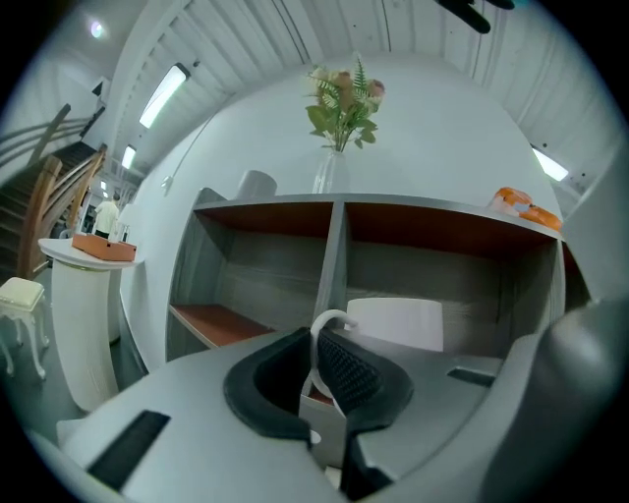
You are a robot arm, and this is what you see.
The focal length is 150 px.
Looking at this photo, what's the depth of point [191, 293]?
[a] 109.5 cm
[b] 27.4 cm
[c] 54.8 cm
[b]
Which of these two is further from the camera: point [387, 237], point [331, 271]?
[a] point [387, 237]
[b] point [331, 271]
[a]
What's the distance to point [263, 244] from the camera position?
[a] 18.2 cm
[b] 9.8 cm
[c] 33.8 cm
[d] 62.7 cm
[c]
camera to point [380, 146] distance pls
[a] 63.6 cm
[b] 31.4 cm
[b]
